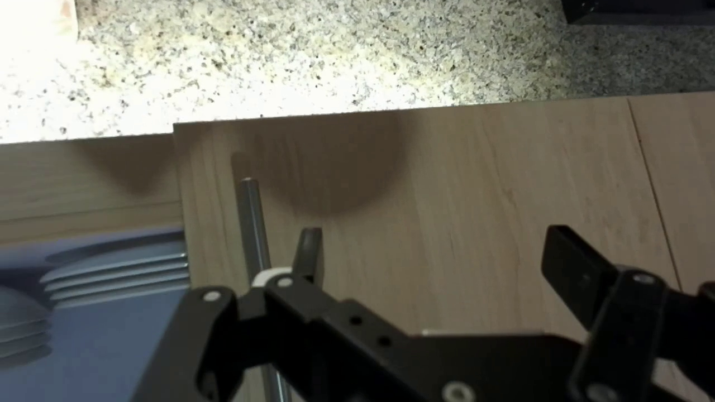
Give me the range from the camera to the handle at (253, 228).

26.5 cm

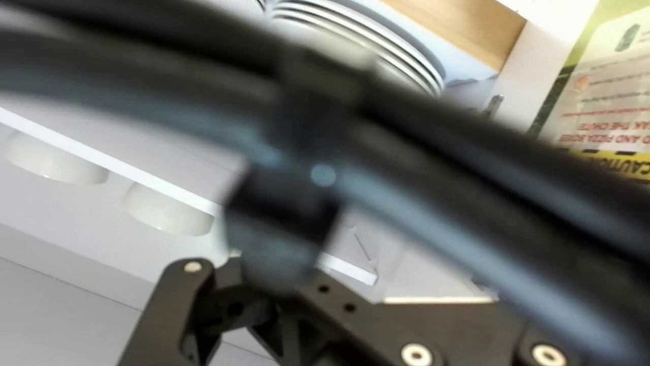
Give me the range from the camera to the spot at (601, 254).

6.5 cm

